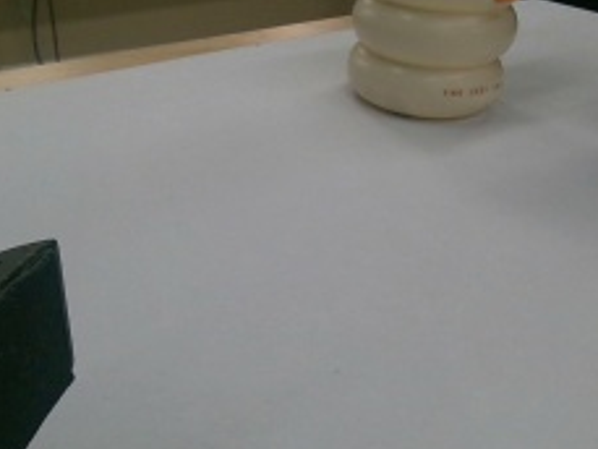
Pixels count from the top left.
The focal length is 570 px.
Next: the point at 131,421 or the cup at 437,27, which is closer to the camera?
the point at 131,421

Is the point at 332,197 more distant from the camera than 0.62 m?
no

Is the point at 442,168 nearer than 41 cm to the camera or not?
yes

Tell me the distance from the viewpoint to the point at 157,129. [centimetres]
~33.4 cm

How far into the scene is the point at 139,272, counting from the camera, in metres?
~0.222 m

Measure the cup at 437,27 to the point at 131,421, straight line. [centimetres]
~27.1 cm

